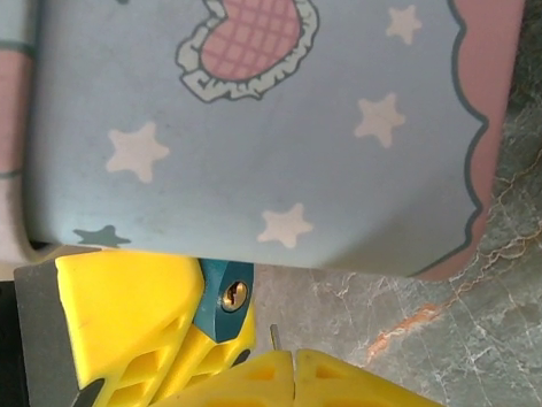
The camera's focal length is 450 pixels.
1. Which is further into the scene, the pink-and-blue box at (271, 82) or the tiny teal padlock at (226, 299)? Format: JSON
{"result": "tiny teal padlock"}
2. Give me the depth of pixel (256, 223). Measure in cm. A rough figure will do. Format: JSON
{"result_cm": 6}
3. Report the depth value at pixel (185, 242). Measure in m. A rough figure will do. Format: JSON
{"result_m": 0.06}
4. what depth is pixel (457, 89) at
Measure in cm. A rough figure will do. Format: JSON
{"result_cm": 6}
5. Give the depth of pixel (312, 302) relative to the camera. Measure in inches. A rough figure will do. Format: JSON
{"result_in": 9}
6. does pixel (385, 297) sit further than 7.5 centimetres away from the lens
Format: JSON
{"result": true}
